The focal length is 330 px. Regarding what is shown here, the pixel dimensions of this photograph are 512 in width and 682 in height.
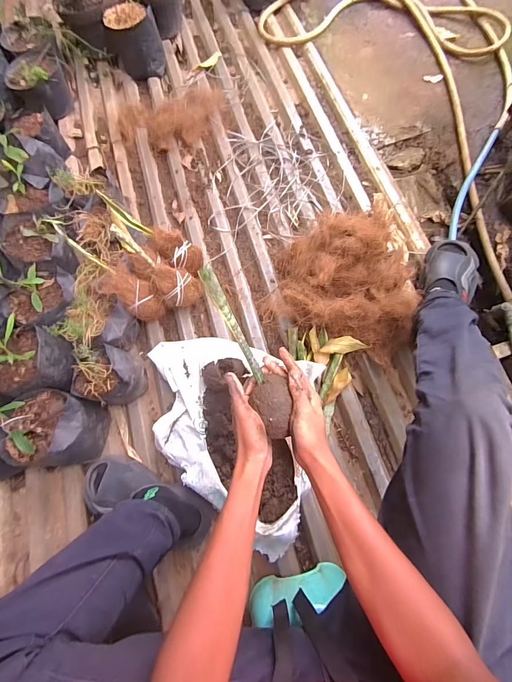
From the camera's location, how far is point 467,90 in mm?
1112

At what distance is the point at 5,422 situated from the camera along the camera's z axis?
58.3cm

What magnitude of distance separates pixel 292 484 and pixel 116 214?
2.380 ft

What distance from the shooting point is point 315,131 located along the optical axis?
3.454 feet

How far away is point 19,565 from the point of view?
0.687 meters

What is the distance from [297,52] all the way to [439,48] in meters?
0.490

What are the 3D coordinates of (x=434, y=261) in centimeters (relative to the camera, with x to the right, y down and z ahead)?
(44.2, -19.6, 81.5)

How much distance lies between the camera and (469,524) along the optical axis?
36.5 centimetres

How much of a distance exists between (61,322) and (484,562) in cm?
81.8

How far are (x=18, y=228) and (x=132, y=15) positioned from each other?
2.629 feet

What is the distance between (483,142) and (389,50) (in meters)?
0.510

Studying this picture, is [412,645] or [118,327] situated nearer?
[412,645]

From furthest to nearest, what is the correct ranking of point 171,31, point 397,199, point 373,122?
point 171,31 → point 373,122 → point 397,199

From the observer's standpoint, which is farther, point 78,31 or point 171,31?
point 171,31

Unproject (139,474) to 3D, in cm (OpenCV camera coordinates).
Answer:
(-24.3, 27.7, 68.6)

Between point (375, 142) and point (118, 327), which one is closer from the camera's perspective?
point (118, 327)

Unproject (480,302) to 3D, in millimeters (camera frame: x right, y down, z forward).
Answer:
(641, -109, 942)

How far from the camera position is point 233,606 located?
1.195ft

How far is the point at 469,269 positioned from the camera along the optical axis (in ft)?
2.551

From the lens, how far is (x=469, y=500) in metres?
0.367

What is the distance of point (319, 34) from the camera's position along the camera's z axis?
1.193 meters

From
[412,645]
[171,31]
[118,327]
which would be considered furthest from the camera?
[171,31]

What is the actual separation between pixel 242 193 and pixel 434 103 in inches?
28.17
